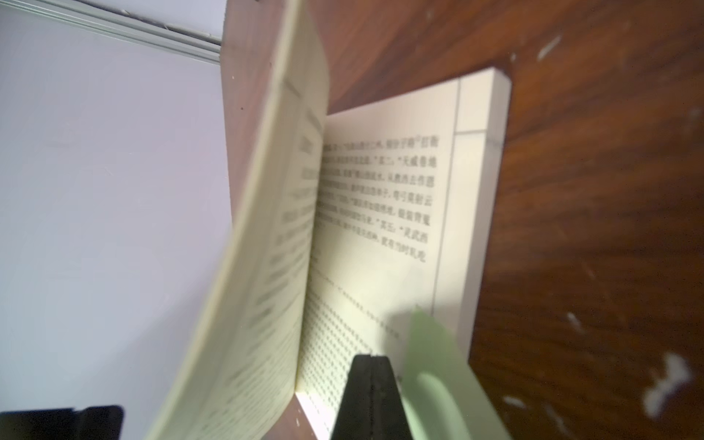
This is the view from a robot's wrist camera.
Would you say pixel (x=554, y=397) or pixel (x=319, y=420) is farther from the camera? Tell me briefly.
From the camera's viewpoint, the farther of pixel (x=554, y=397) and pixel (x=319, y=420) is pixel (x=319, y=420).

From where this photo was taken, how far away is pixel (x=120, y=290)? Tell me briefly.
Looking through the camera, pixel (x=120, y=290) is about 19.3 inches away.

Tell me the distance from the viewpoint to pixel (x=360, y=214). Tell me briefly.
Looking through the camera, pixel (x=360, y=214) is about 4.6 inches away.

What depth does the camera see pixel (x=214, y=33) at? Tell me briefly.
The camera is separated from pixel (x=214, y=33) by 22.8 inches.

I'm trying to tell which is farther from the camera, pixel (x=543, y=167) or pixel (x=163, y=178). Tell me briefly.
As for pixel (x=543, y=167) and pixel (x=163, y=178), the farther away is pixel (x=163, y=178).

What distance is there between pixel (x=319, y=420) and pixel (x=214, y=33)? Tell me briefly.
The Euclidean distance from pixel (x=319, y=420) to pixel (x=214, y=33) measures 28.9 inches.

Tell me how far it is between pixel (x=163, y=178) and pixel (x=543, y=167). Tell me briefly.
Pixel (x=163, y=178) and pixel (x=543, y=167) are 25.9 inches apart.

